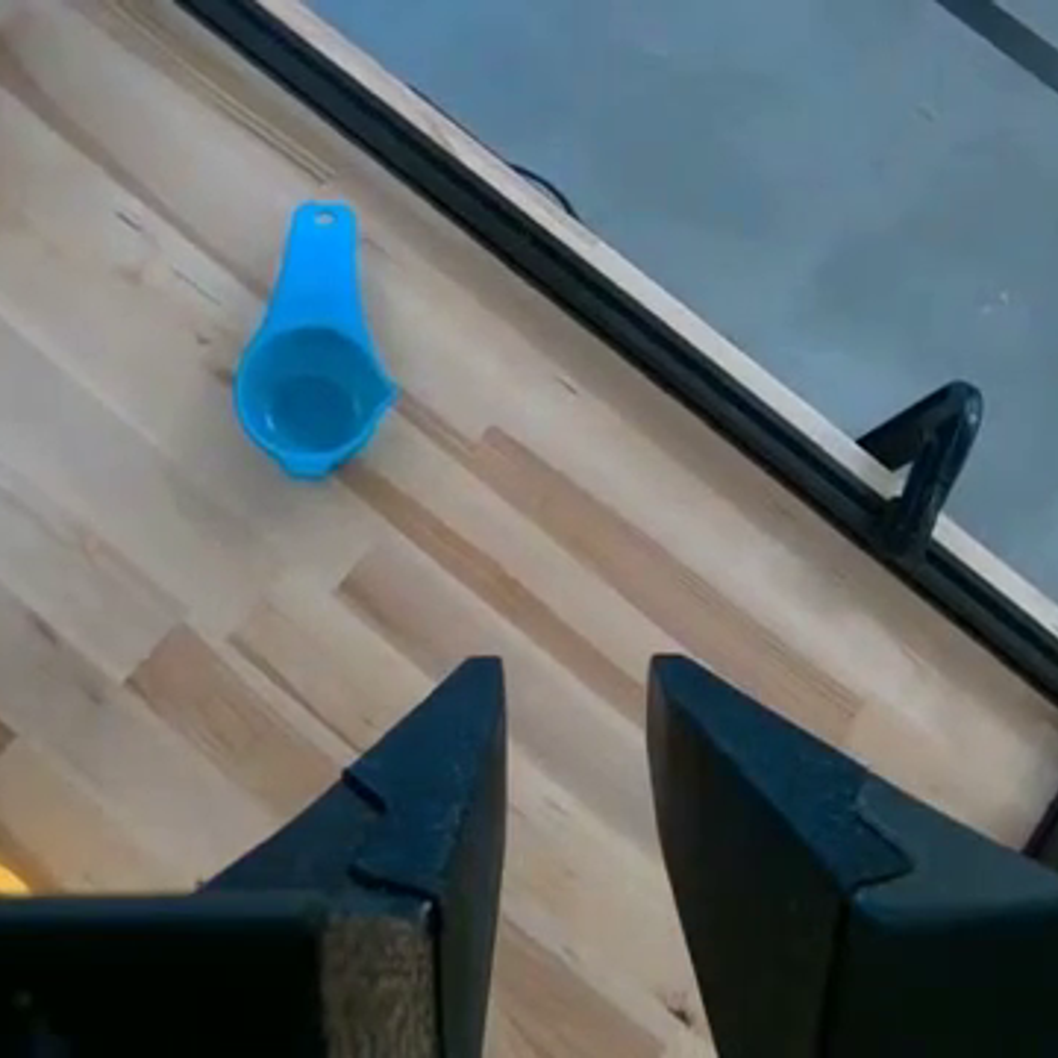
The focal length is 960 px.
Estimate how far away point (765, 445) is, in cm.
47.1
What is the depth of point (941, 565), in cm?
46.6
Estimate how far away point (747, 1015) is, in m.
0.076
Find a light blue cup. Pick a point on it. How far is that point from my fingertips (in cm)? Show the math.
Where the fingertips would meet: pixel (590, 694), depth ≈ 10.9 cm
Light blue cup: pixel (312, 392), depth ≈ 44.0 cm
Forward = object depth - fingertip depth = 44.0 - 10.9 = 33.1 cm
Right of the fingertips ≈ -9.6 cm
Down from the fingertips ≈ -8.3 cm
Straight-line distance = √(forward² + right² + down²) = √(33.1² + (-9.6)² + (-8.3)²) = 35.4 cm
